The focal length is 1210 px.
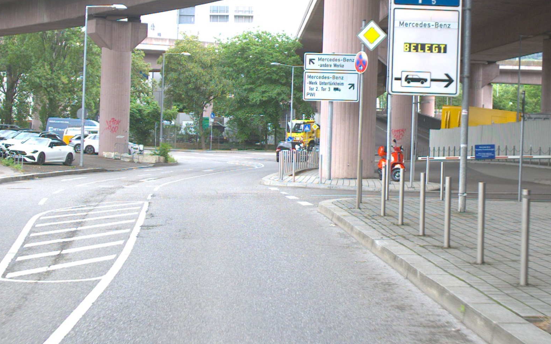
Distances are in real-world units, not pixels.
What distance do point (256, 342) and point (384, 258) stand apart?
269 inches

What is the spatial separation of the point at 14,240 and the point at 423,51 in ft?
29.5

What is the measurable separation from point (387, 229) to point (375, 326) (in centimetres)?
836

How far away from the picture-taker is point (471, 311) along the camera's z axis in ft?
33.4

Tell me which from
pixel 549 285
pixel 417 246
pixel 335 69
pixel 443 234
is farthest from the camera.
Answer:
pixel 335 69

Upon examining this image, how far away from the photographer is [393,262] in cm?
1533

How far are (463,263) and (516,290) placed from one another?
2355 mm

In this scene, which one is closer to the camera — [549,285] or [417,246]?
[549,285]

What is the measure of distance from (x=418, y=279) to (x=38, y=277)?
4.19 m

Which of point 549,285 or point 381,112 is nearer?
point 549,285

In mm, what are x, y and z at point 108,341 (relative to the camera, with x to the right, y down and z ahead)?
(-1284, 1301, 9274)

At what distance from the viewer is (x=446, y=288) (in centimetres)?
1164

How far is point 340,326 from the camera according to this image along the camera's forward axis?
33.1ft

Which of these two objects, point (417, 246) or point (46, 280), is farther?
point (417, 246)

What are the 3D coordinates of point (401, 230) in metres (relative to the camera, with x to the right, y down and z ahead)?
(1.94, 0.89, 18.54)

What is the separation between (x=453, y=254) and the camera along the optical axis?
14.7m

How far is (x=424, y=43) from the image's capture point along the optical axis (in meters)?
22.9

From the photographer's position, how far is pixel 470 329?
395 inches

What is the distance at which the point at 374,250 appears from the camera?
668 inches

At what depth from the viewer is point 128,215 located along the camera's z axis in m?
23.2

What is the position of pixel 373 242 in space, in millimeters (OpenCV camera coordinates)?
(1428, 1017, 17622)

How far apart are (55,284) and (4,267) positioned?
177cm

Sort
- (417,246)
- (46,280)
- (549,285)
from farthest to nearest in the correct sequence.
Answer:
(417,246)
(46,280)
(549,285)
